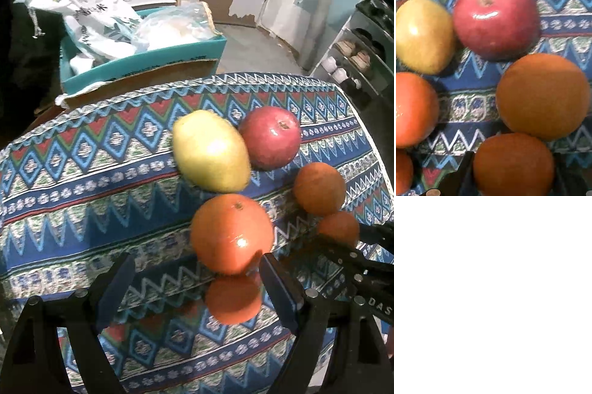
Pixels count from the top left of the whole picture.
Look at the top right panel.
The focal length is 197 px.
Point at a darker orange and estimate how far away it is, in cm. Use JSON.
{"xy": [514, 172], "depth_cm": 8.8}
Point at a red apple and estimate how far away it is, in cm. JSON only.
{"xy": [495, 20], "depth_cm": 13.2}
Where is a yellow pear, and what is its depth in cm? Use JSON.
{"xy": [422, 35], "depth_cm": 14.1}
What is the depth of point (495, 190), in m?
0.089
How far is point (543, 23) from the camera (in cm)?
18.1
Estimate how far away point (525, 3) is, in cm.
13.3
